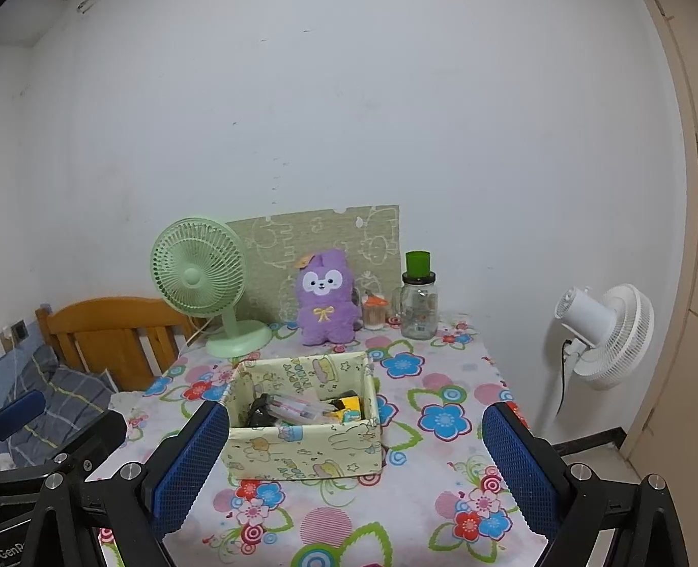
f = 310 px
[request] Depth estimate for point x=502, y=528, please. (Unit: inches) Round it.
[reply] 9 in
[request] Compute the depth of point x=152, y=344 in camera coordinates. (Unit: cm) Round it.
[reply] 86 cm
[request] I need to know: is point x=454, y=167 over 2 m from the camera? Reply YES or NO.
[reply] NO
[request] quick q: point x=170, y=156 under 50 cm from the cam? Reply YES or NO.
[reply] NO
